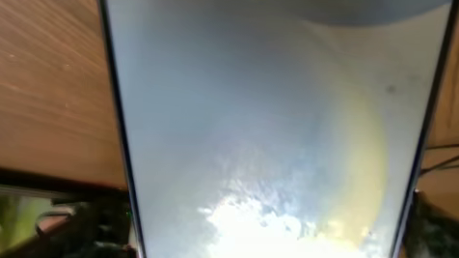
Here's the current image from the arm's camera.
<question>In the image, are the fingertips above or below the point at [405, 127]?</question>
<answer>below</answer>
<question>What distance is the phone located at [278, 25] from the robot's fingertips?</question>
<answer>5.7 cm</answer>
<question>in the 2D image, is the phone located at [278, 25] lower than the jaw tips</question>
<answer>no</answer>
